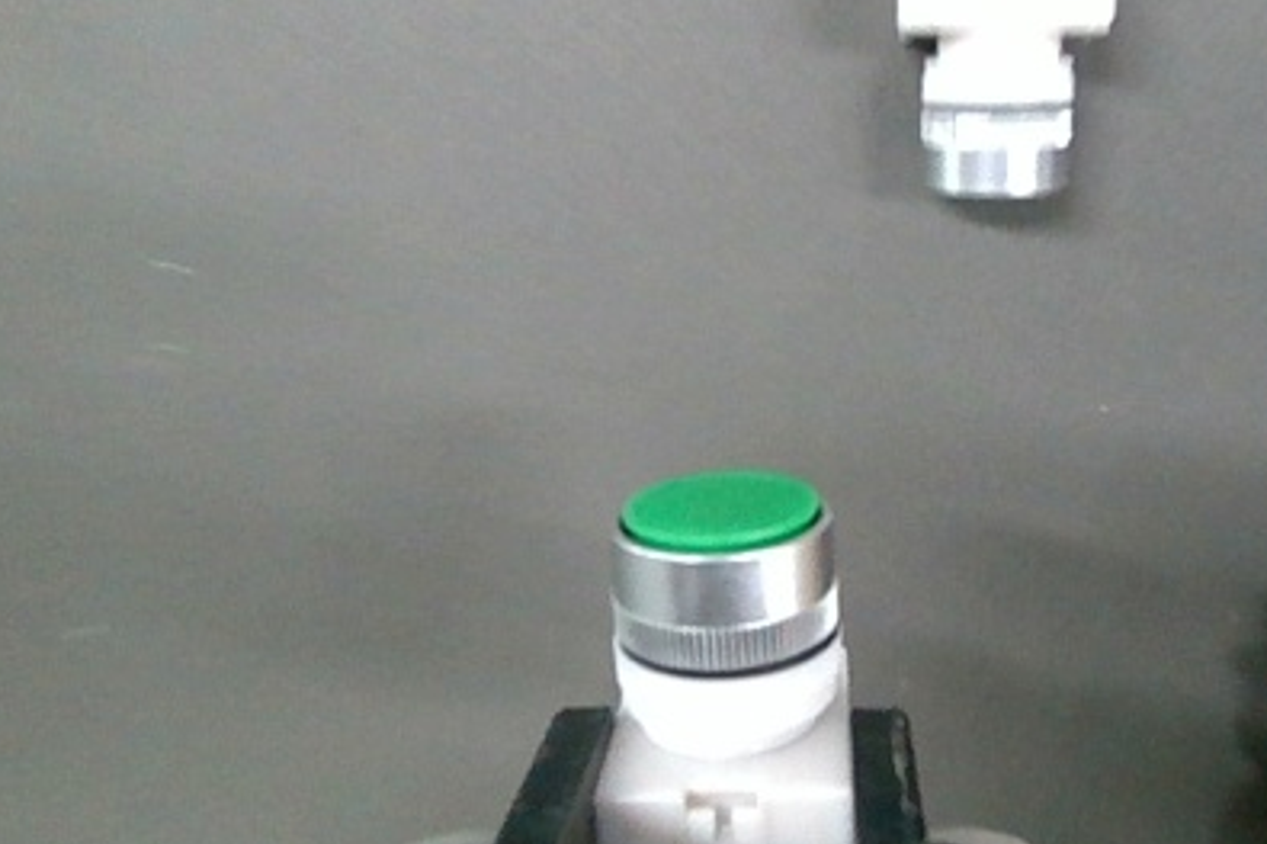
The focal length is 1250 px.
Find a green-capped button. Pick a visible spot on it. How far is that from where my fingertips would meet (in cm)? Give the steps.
Where the fingertips would meet: at (733, 836), depth ≈ 16.4 cm
Green-capped button: at (713, 511), depth ≈ 15.0 cm
Ahead = object depth - fingertip depth = 15.0 - 16.4 = -1.4 cm
Right of the fingertips ≈ -0.1 cm
Down from the fingertips ≈ -4.5 cm
Straight-line distance = √(ahead² + right² + down²) = √((-1.4)² + (-0.1)² + (-4.5)²) = 4.7 cm
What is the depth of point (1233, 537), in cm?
26.0
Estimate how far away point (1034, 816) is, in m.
0.28
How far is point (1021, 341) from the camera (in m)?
0.25
